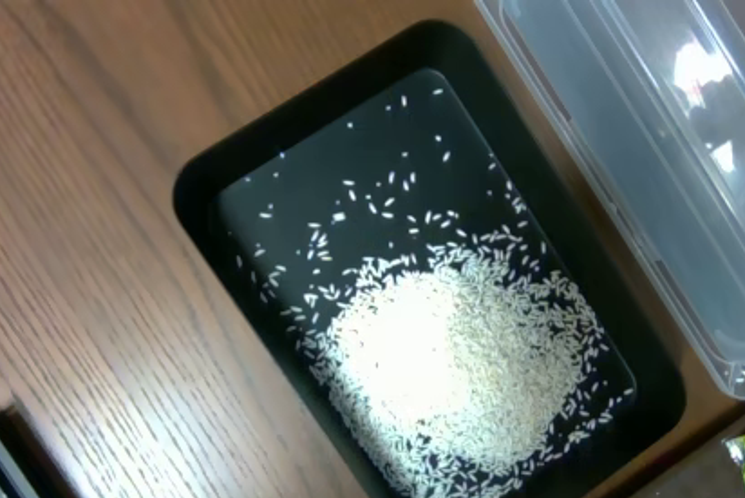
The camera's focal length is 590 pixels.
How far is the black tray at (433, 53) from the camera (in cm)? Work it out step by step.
Actual size ≈ 20.0 cm
Edge pixels: (298, 391), (575, 207)
Size in pixels = √((575 − 298)² + (391 − 207)²) = 333 px
Distance = focal length × actual size / size in pixels = 590 × 20.0 / 333 = 35.4 cm
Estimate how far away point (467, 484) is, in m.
0.358
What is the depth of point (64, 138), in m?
0.326
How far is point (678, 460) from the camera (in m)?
0.378
